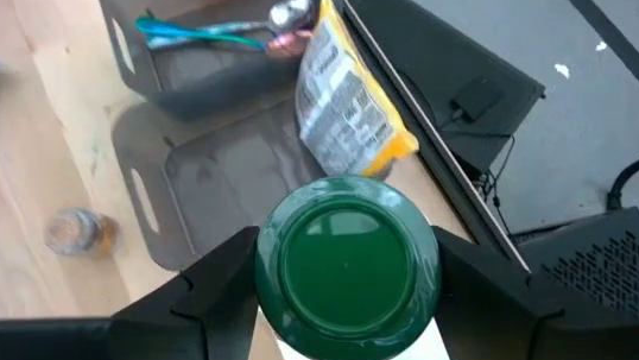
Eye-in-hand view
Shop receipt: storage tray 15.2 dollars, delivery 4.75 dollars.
Question: From where this photo was taken, how far away is point (48, 31)?
Answer: 40.2 cm

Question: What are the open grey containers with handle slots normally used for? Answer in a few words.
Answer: Holding and sorting small items

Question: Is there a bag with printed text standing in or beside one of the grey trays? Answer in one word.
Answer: Yes

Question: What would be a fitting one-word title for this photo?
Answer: Grasping

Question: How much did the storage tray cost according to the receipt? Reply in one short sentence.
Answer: The storage tray cost 15.2 dollars.

